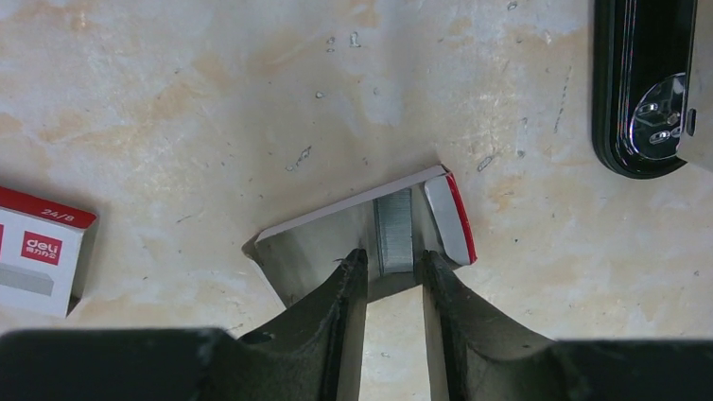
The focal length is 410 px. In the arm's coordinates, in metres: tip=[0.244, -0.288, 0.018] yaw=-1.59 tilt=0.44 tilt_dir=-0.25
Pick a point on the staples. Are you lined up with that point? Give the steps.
Staples: at (395, 229)
Going straight down, the gripper lands at: (393, 259)
Gap right in the image ≈ 0.001 m
Gap up in the image ≈ 0.013 m
Image right, in the arm's axes = (cos(yaw), sin(yaw)) = (cos(-1.59), sin(-1.59)) = (-0.019, -1.000)
Image up, in the arm's axes = (-sin(yaw), cos(yaw)) = (1.000, -0.019)
Move = gap right · image right + gap up · image up = 0.001 · (-0.019, -1.000) + 0.013 · (1.000, -0.019) = (0.013, -0.001) m
New position = tip + move = (0.244, -0.288) + (0.013, -0.001) = (0.257, -0.289) m
Length of the move = √(0.013² + (-0.001)²) = 0.013 m
Lined up (within 0.02 m)? 0.013 < 0.02, so yes
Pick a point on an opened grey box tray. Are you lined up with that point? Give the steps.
Opened grey box tray: at (313, 250)
Going straight down, the gripper lands at: (393, 259)
Gap right in the image ≈ -0.029 m
Gap up in the image ≈ 0.005 m
Image right, in the arm's axes = (cos(yaw), sin(yaw)) = (cos(-1.59), sin(-1.59)) = (-0.019, -1.000)
Image up, in the arm's axes = (-sin(yaw), cos(yaw)) = (1.000, -0.019)
Move = gap right · image right + gap up · image up = -0.029 · (-0.019, -1.000) + 0.005 · (1.000, -0.019) = (0.006, 0.029) m
New position = tip + move = (0.244, -0.288) + (0.006, 0.029) = (0.250, -0.259) m
Length of the move = √(0.006² + 0.029²) = 0.030 m
Lined up (within 0.02 m)? 0.030 ≥ 0.02, so no
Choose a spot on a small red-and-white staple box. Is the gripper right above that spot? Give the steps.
Small red-and-white staple box: at (34, 259)
Going straight down, the gripper lands at: (393, 259)
Gap right in the image ≈ -0.114 m
Gap up in the image ≈ 0.012 m
Image right, in the arm's axes = (cos(yaw), sin(yaw)) = (cos(-1.59), sin(-1.59)) = (-0.019, -1.000)
Image up, in the arm's axes = (-sin(yaw), cos(yaw)) = (1.000, -0.019)
Move = gap right · image right + gap up · image up = -0.114 · (-0.019, -1.000) + 0.012 · (1.000, -0.019) = (0.014, 0.114) m
New position = tip + move = (0.244, -0.288) + (0.014, 0.114) = (0.258, -0.174) m
Length of the move = √(0.014² + 0.114²) = 0.115 m
Lined up (within 0.02 m)? 0.115 ≥ 0.02, so no
